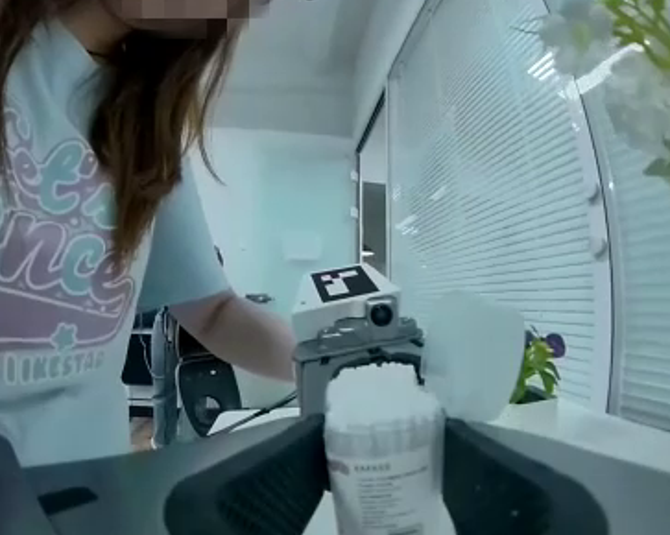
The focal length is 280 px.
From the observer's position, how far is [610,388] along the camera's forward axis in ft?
0.98

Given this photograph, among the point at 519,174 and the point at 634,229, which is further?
the point at 519,174

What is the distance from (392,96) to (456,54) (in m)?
0.73

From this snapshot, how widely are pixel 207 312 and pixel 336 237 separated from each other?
81.20 inches

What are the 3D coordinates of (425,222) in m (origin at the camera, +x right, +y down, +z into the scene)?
(0.366, -0.190, 1.093)

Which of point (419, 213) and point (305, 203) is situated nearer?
point (419, 213)

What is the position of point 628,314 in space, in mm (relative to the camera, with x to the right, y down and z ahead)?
(466, 66, 293)

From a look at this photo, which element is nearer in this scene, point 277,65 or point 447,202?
point 447,202

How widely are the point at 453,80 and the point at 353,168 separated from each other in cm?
163.7

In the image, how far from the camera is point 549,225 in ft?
1.58

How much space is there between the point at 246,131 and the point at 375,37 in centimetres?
140.2

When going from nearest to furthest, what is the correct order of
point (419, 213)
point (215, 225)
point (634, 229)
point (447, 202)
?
point (634, 229) → point (447, 202) → point (419, 213) → point (215, 225)

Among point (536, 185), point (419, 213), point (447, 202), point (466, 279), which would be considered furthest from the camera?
point (419, 213)

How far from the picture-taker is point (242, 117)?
2.55 metres

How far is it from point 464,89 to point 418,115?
0.41m

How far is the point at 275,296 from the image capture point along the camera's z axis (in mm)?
2329

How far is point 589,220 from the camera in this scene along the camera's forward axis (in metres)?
0.38

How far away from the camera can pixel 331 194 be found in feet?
8.03

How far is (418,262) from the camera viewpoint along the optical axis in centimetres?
114.6

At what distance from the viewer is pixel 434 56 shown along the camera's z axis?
40.39 inches

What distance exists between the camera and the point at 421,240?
1115mm

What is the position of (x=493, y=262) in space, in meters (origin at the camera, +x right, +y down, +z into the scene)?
(0.419, -0.018, 0.662)

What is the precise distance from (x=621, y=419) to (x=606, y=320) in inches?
6.96
